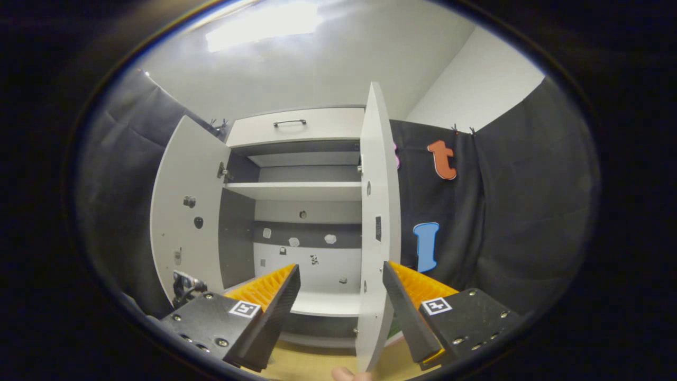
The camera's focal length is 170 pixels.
Along the viewing direction, how far away is the surface at (238, 252)? Use a full sentence.

The camera is separated from the surface at (238, 252) by 22.9 inches.

Say which is more distant from the camera: the surface at (440, 215) or the surface at (336, 97). Use a full sentence.

For the surface at (440, 215) versus the surface at (336, 97), the deeper object is the surface at (336, 97).

What's the camera's distance to the surface at (336, 79)? Use a full sentence.

In camera coordinates, the surface at (336, 79) has a depth of 54.5 inches.

